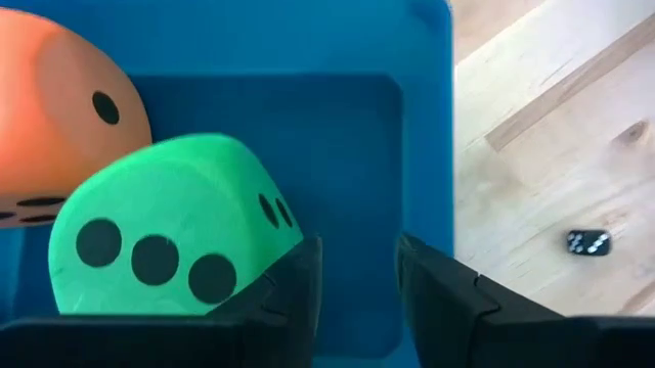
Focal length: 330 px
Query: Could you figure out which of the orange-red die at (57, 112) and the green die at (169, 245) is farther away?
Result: the orange-red die
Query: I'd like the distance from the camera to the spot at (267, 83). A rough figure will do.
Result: about 203 millimetres
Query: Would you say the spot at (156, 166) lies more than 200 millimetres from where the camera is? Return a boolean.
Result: false
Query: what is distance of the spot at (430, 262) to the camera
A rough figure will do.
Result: about 82 millimetres
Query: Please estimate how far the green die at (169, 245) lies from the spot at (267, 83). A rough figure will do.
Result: about 125 millimetres
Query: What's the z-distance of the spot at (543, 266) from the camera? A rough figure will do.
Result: about 182 millimetres
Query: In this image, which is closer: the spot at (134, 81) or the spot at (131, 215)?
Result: the spot at (131, 215)
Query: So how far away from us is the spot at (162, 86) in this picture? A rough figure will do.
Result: about 208 millimetres
